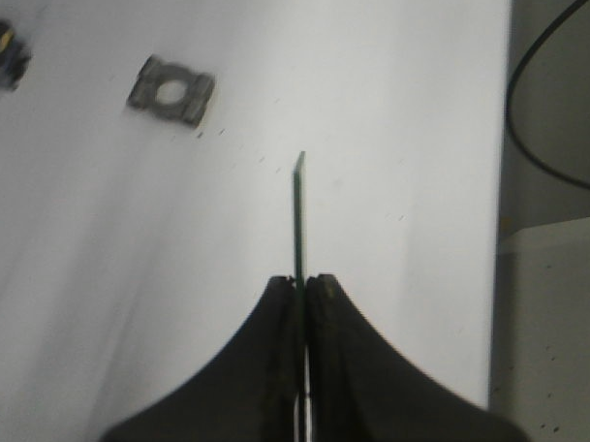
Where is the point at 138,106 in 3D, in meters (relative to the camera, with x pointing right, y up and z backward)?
(-0.110, 0.081, -0.333)

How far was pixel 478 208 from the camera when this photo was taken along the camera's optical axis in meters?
0.32

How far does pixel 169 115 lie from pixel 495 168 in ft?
0.76

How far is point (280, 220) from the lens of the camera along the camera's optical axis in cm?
31.6

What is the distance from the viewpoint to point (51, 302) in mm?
295

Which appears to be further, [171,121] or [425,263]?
[171,121]

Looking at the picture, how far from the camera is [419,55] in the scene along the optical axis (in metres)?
0.36

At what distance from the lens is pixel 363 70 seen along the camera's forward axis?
0.36 metres

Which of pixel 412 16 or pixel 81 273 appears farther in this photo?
pixel 412 16

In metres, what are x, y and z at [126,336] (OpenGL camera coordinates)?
(-0.100, -0.069, -0.290)

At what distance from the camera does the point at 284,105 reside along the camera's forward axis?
1.133 feet

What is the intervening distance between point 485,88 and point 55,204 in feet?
1.03

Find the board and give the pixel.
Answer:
(297, 216)

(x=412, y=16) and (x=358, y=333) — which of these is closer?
(x=358, y=333)

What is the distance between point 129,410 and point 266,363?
0.23m

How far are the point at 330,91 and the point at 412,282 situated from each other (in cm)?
15.1

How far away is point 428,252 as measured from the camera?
30.9 cm

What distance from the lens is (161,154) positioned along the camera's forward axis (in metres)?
0.33
